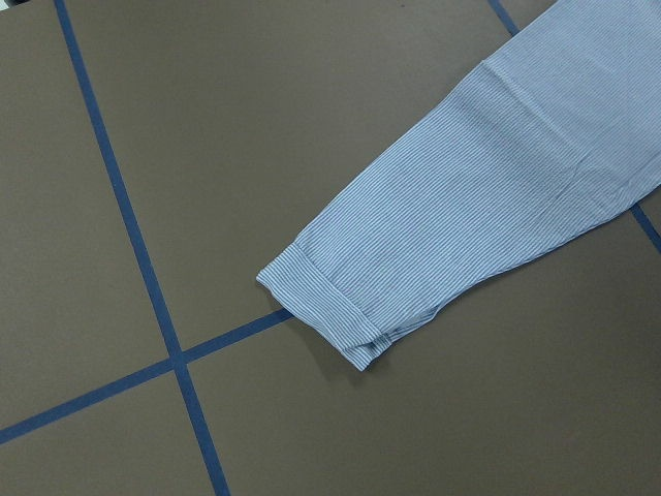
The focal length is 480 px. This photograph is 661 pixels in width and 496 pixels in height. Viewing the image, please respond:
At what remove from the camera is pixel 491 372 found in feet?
1.212

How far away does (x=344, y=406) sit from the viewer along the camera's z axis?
36.2cm

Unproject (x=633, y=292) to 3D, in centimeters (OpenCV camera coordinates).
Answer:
(24.5, 3.4, 38.8)

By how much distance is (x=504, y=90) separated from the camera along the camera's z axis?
441 mm

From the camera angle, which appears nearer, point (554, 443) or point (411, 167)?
point (554, 443)

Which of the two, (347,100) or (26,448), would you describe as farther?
(347,100)

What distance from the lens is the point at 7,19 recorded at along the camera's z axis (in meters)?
0.473

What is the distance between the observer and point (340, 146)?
1.412 ft

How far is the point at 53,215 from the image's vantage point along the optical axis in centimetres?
40.9

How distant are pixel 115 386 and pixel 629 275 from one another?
1.374 feet

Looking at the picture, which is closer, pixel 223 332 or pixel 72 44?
pixel 223 332

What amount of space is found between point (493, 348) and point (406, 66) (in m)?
0.270

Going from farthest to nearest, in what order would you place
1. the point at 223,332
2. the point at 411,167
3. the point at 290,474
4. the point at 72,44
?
1. the point at 72,44
2. the point at 411,167
3. the point at 223,332
4. the point at 290,474

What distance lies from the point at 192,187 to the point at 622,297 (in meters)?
0.368

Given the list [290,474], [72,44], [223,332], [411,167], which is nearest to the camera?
[290,474]

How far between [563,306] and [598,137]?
0.161 metres

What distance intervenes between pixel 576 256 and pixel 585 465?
160 millimetres

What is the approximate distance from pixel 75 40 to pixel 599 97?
1.645 feet

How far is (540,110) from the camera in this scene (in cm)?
43.7

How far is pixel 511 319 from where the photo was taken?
382 millimetres

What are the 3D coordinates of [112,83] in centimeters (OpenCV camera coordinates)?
(-20.5, -15.7, 45.0)

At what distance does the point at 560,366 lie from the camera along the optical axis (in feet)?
1.215

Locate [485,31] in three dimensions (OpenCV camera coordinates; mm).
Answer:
(152, -215, 470)
